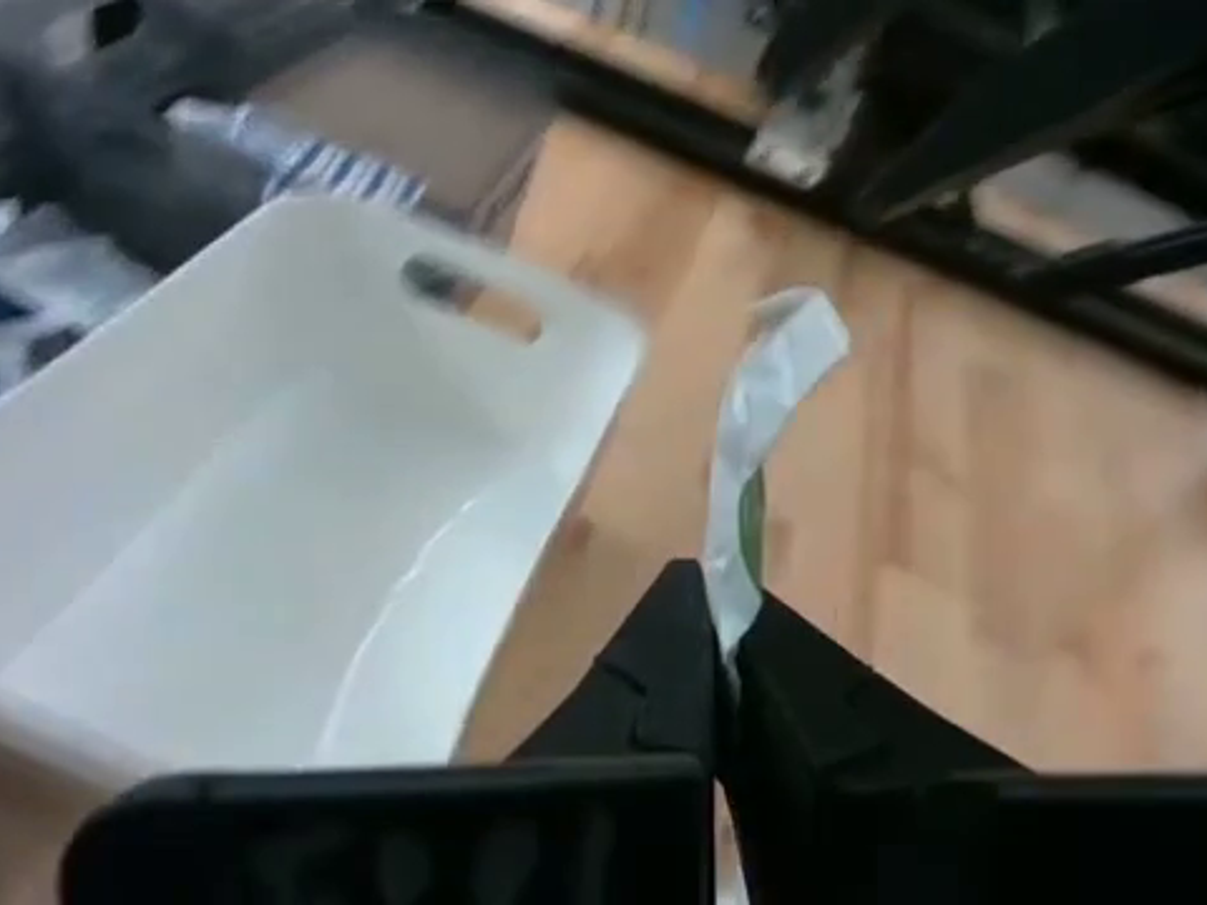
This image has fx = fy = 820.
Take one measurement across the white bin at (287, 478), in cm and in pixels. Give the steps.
True span ≈ 15.6 cm
Edge pixels: (24, 385), (508, 620)
Span in pixels = sqrt((508 - 24)^2 + (620 - 385)^2) = 538 px
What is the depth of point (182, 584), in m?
0.26
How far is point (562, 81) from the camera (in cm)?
56.5
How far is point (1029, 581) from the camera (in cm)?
38.3
